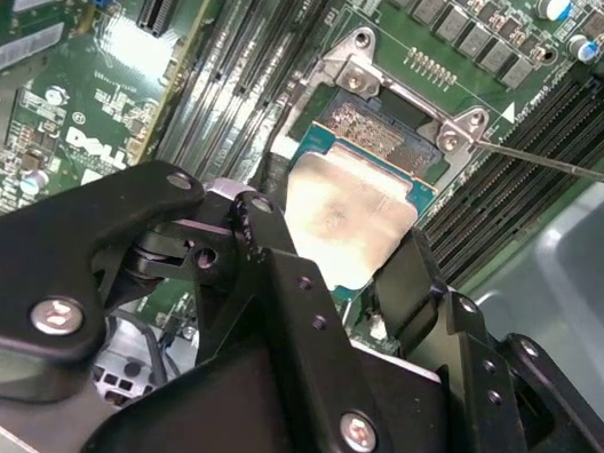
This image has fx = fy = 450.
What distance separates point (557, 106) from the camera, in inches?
6.9 in.
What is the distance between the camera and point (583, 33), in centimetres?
16.3 cm.
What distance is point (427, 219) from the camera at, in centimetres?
21.1 cm.
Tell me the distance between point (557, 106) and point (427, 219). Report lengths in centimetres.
7.0 cm.
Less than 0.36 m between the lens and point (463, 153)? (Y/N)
Y.
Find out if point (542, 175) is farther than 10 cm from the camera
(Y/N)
Y.
